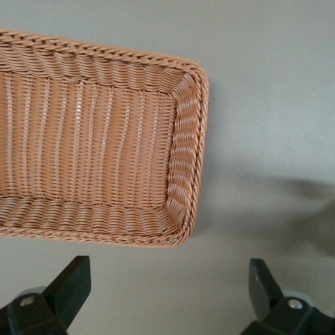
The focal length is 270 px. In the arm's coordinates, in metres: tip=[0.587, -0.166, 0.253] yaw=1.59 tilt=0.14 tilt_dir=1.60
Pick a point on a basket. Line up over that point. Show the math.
Basket: at (192, 139)
Spot straight below the gripper: (157, 198)
Offset right in the image ≈ 0.047 m
Offset up in the image ≈ 0.085 m
Image right, in the arm's axes = (cos(yaw), sin(yaw)) = (cos(1.59), sin(1.59)) = (-0.019, 1.000)
Image up, in the arm's axes = (-sin(yaw), cos(yaw)) = (-1.000, -0.019)
Move = offset right · image right + offset up · image up = 0.047 · (-0.019, 1.000) + 0.085 · (-1.000, -0.019) = (-0.086, 0.045) m
Goal = tip + move = (0.587, -0.166) + (-0.086, 0.045) = (0.501, -0.121) m
Length of the move = √((-0.086)² + 0.045²) = 0.097 m
Already lined up (within 0.02 m)? 0.097 ≥ 0.02, so no
